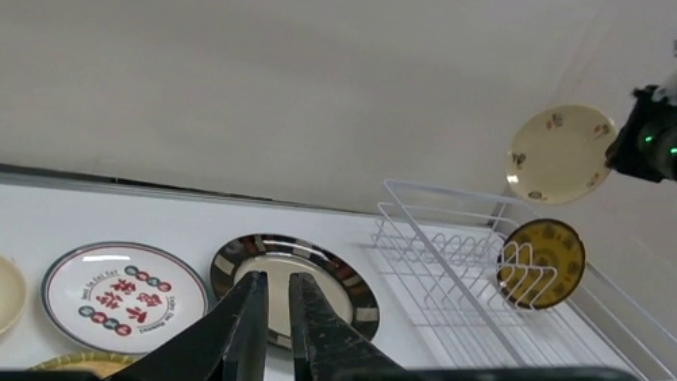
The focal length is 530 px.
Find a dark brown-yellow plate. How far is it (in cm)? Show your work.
Position in the image: (541, 264)
Edges: (541, 219), (541, 308)
Size in pixels = 308 - 219 = 89 px
True size ~ 13.7 cm
Distance from the camera = focal length * true size / size in pixels = 530 * 13.7 / 89 = 81.6 cm
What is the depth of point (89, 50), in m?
0.672
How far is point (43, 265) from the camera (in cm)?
58.9
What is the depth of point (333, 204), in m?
0.967
